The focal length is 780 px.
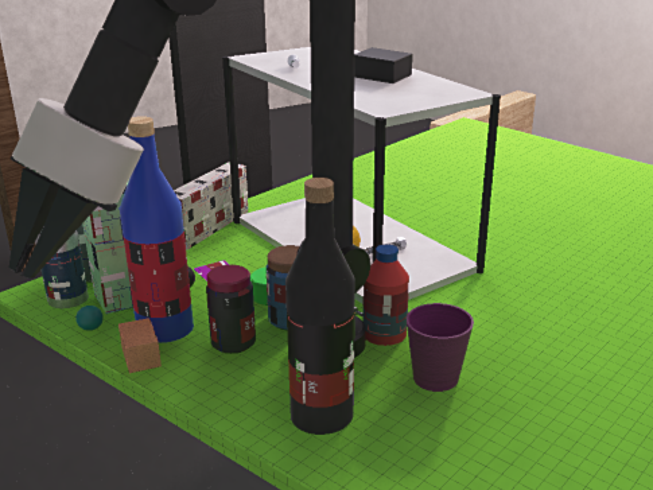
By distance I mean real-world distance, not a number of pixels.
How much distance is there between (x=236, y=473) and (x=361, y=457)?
110.0 cm

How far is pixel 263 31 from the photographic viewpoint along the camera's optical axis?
238.5 cm

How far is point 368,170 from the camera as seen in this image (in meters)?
1.709

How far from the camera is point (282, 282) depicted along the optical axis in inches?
42.86

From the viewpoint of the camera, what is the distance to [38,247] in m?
0.741

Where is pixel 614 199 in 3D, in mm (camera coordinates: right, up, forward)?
(594, 95, 1562)

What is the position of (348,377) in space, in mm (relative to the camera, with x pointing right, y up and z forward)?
(25, -153, 904)

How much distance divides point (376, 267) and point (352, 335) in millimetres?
189

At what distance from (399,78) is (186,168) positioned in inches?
48.86

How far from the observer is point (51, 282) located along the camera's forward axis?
46.28 inches

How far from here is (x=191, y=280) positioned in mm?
1223

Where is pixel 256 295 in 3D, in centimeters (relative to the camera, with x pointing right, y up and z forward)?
(-10.3, -7.6, 119.3)

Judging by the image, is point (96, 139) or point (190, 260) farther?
point (190, 260)

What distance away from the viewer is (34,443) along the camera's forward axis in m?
2.034

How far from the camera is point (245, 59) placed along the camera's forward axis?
4.326 feet

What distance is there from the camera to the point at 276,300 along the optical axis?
1106mm

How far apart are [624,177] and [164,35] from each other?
125.8 cm

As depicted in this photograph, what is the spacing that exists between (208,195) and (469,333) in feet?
1.968

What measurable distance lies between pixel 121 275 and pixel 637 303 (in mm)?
778
